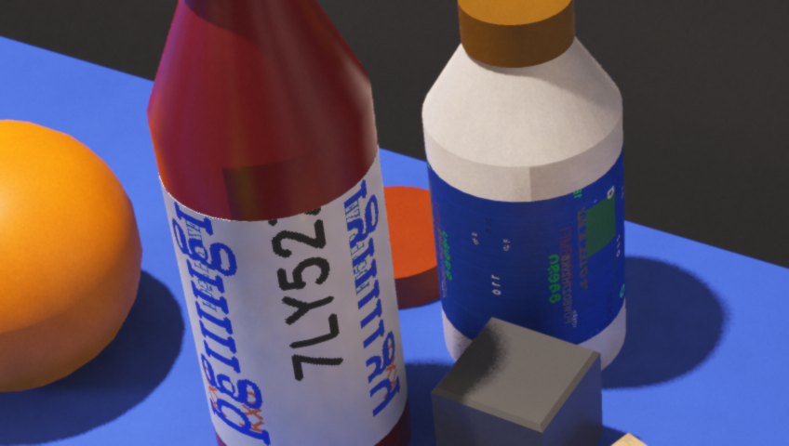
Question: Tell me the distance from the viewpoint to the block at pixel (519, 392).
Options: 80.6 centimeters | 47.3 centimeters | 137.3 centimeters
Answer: 47.3 centimeters

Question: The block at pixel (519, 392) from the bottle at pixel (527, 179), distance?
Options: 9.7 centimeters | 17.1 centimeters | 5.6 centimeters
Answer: 5.6 centimeters

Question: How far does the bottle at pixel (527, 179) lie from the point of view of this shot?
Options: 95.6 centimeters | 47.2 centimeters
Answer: 47.2 centimeters

